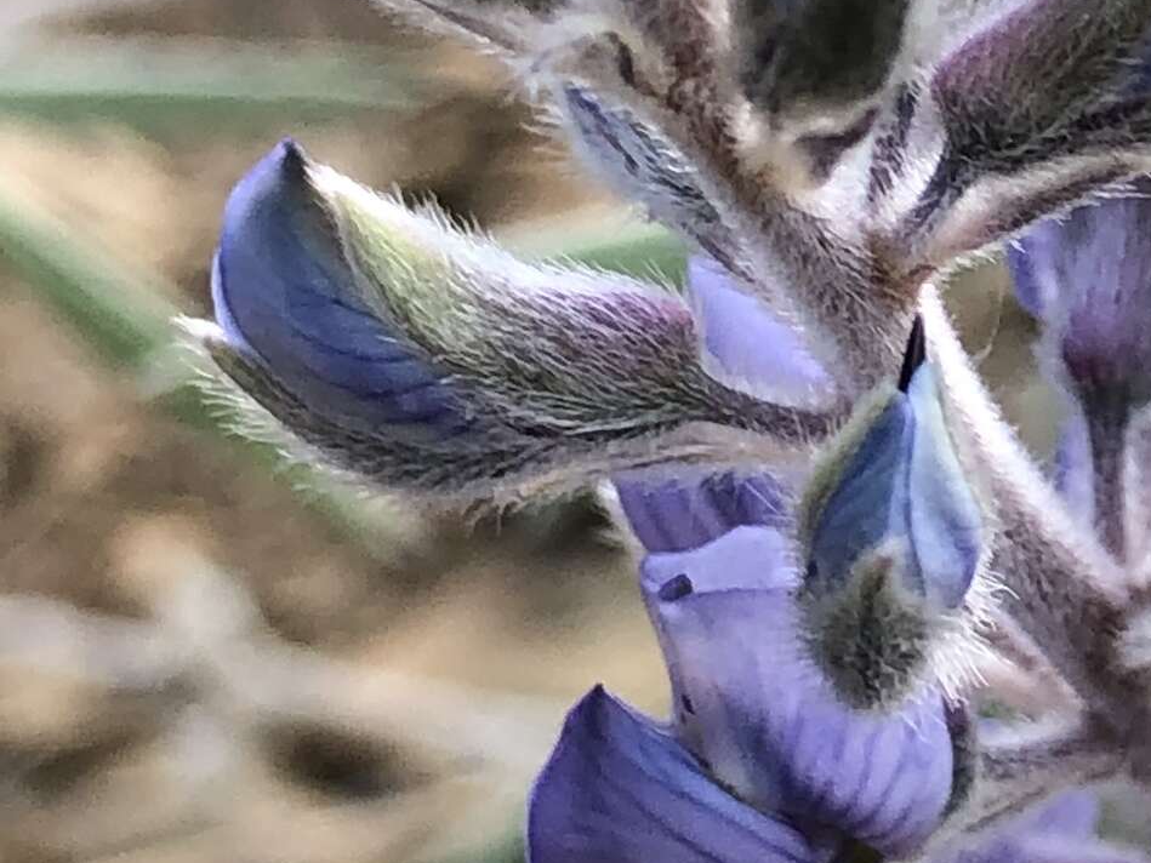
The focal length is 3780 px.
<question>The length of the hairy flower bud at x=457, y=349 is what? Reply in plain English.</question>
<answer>Best guess, 11 mm.</answer>
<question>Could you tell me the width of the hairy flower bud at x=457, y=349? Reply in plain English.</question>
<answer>Roughly 5 mm.</answer>
